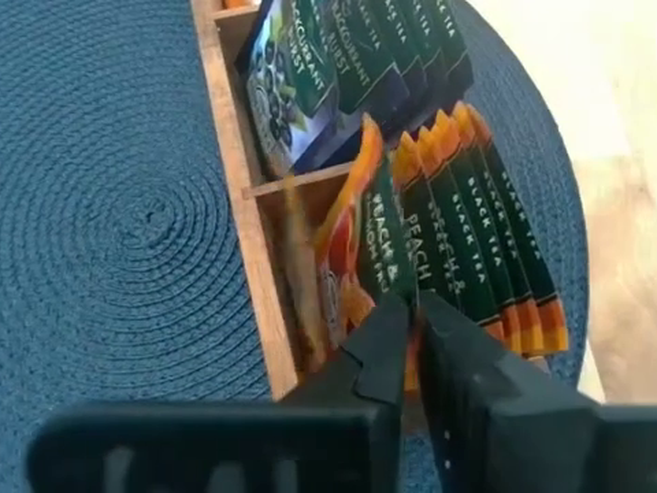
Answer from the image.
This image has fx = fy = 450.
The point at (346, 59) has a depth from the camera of 13.7 cm.
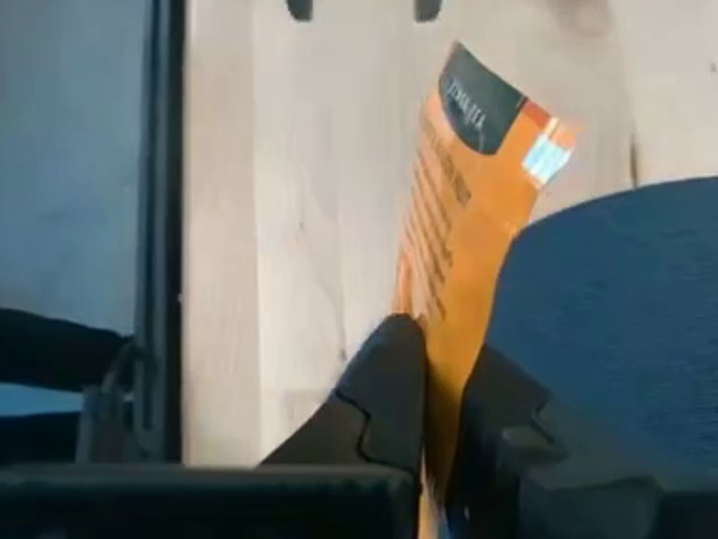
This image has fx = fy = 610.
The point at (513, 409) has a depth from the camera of 7.4 cm.
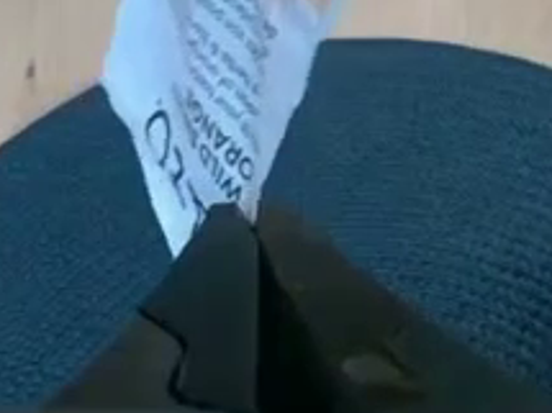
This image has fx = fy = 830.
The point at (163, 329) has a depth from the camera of 7.5 cm.
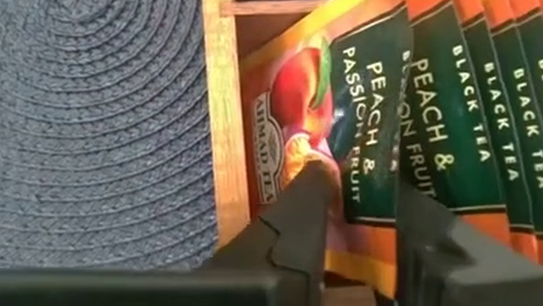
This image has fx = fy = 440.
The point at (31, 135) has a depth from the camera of 15.2 cm.
